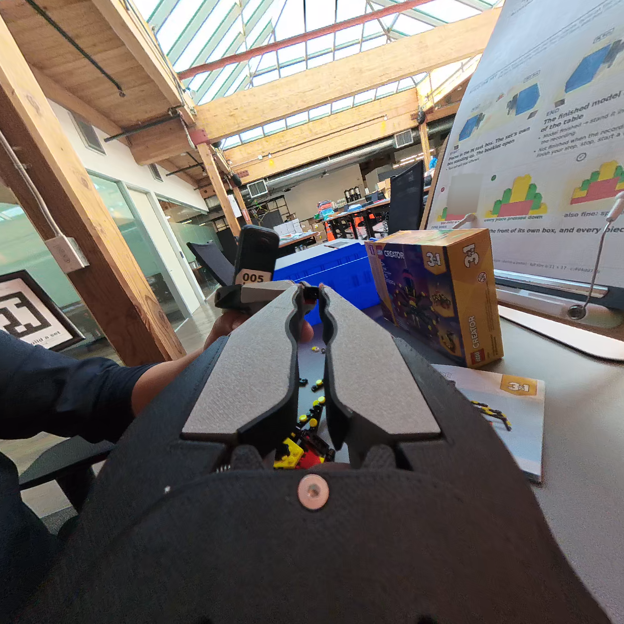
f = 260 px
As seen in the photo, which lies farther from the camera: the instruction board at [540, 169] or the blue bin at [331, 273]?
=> The blue bin
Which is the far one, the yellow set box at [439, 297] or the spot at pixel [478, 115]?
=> The spot at pixel [478, 115]
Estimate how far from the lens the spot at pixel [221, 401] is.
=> 0.071 m
